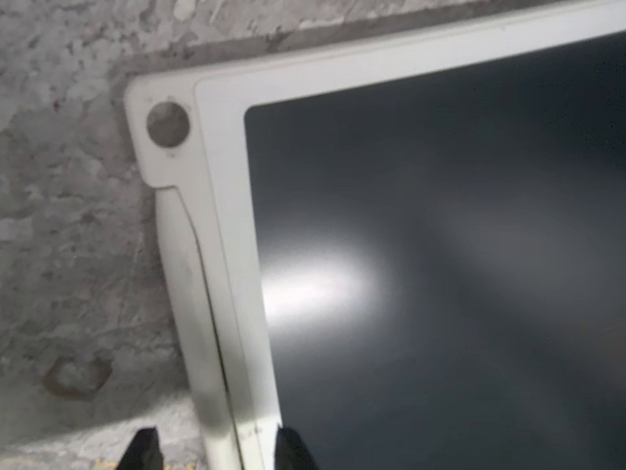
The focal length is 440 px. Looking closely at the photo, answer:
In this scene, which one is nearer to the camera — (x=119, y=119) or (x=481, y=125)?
(x=119, y=119)

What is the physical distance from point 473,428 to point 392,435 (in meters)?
0.027

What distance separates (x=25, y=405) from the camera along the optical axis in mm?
89

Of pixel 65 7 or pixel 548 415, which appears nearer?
pixel 65 7

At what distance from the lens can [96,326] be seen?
9.1 centimetres

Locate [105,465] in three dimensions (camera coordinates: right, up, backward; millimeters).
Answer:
(-51, -53, -102)

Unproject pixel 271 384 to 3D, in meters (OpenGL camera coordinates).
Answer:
(-0.011, -0.035, -0.112)

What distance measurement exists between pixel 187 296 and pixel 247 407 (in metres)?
0.033

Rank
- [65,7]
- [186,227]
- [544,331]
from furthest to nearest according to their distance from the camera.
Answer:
[544,331] > [186,227] > [65,7]

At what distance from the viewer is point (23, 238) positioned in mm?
79

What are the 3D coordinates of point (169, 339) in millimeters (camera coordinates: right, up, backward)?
(-34, -23, -99)

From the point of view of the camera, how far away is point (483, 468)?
0.500ft

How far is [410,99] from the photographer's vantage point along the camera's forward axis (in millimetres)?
102

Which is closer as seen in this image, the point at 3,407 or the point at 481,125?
the point at 3,407

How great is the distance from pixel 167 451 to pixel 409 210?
3.22 inches

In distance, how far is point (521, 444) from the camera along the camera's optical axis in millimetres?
155

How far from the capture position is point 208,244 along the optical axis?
95mm

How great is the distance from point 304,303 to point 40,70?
0.245ft

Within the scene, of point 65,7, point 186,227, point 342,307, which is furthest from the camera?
point 342,307

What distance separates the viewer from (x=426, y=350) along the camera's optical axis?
0.127 metres

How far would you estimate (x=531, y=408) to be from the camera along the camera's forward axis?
150 mm

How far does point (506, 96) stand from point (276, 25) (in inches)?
2.27
